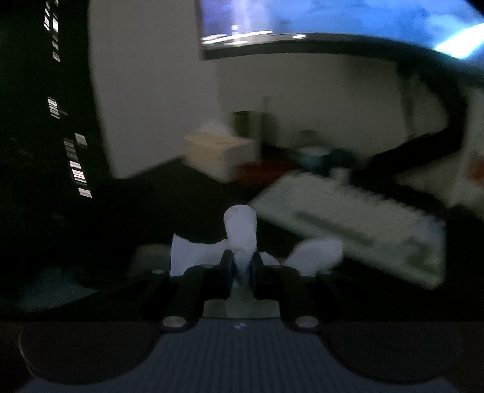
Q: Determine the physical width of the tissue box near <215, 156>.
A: 9.8 cm.
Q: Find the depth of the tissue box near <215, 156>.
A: 45.2 cm.
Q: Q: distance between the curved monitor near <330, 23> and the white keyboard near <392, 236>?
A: 30.2 cm.
